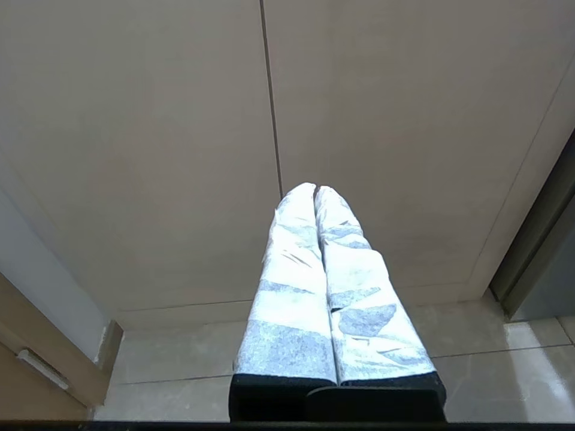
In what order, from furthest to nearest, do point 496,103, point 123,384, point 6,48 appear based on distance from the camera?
point 123,384, point 496,103, point 6,48

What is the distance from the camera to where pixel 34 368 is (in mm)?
646

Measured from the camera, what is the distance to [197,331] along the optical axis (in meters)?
0.983

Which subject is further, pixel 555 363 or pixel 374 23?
pixel 555 363

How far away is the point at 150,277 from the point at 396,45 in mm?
653

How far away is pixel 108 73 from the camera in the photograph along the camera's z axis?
51.8 cm

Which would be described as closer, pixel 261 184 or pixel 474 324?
pixel 261 184

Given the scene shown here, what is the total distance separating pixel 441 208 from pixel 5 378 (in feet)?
2.653

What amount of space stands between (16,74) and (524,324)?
115.5 cm

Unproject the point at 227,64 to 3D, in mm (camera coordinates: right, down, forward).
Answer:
(-82, -205, 530)

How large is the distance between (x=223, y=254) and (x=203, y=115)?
0.324 meters

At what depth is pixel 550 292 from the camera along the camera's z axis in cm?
88.2

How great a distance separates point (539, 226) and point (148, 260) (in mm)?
811

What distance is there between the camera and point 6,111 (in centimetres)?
53.1

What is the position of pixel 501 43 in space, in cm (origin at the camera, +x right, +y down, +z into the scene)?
(29.8, -23.9, 54.7)

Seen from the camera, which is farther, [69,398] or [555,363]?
[555,363]

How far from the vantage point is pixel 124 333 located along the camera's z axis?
0.981 metres

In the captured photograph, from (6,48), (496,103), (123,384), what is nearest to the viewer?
(6,48)

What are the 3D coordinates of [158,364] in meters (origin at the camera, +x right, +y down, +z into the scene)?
(-0.314, 0.362, 0.922)

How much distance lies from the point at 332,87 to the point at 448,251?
49.9cm

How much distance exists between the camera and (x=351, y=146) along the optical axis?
649 millimetres

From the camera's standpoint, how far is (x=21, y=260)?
641 mm

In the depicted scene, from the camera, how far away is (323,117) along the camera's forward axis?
60.5 centimetres
